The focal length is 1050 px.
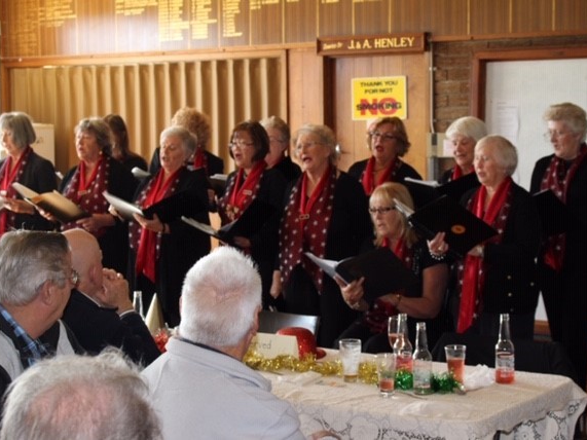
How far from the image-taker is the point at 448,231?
491 cm

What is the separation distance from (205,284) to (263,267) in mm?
3434

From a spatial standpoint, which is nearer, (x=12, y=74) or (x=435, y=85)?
(x=435, y=85)

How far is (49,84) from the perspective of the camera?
32.9 ft

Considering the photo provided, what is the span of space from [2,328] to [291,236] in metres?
3.12

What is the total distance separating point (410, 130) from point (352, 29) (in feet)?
3.08

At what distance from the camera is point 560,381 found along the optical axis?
372 centimetres

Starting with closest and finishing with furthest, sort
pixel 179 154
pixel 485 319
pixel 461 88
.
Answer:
1. pixel 485 319
2. pixel 179 154
3. pixel 461 88

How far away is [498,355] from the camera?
147 inches

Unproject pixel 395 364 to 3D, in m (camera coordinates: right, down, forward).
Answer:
(0.36, 0.51, 3.71)

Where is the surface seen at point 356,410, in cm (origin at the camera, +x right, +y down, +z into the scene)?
(21, 63, 347)

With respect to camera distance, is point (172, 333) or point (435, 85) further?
point (435, 85)

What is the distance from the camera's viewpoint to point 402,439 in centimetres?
337

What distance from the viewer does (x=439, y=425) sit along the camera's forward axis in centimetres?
329

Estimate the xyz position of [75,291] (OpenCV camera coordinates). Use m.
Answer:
(-0.76, 0.25, 3.69)

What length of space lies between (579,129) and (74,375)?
480cm

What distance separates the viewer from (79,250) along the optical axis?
3812mm

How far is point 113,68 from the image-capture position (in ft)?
31.7

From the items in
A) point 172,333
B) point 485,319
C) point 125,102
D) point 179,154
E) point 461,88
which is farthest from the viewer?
point 125,102

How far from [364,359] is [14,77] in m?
7.11

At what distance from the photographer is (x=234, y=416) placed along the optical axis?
8.72ft

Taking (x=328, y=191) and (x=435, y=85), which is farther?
(x=435, y=85)

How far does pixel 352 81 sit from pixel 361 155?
0.59 m
